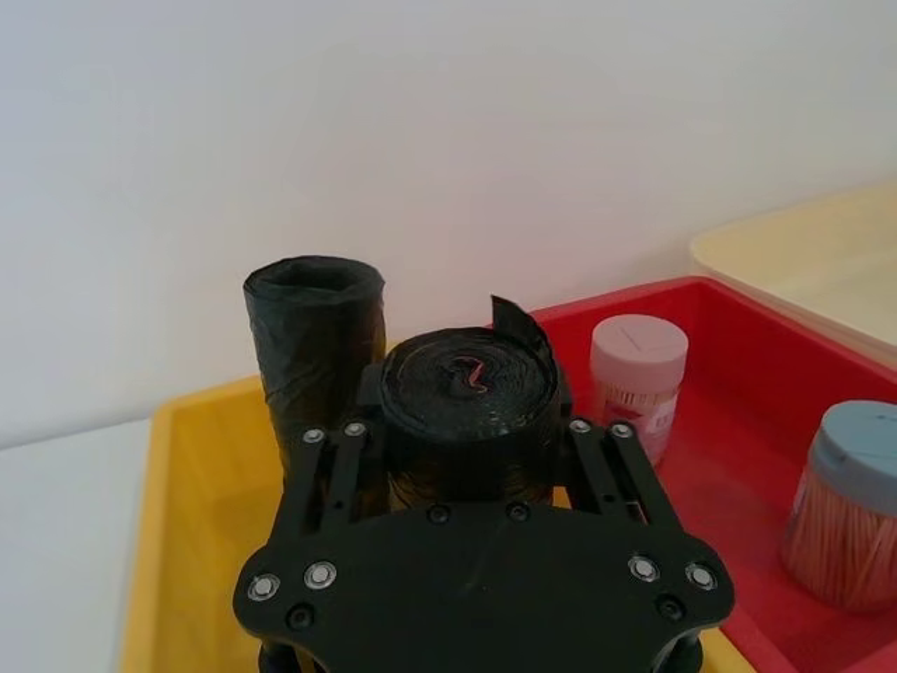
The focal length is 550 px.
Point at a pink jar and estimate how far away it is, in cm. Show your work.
Location: (639, 351)
Edges: (594, 382), (678, 394)
Apparent size = √((678 − 594)² + (394 − 382)²) = 85 px
Actual size ≈ 4.8 cm
Distance = focal length × actual size / apparent size = 550 × 4.8 / 85 = 31.1 cm
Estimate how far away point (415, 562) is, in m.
0.109
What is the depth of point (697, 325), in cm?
43.1
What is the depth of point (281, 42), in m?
0.323
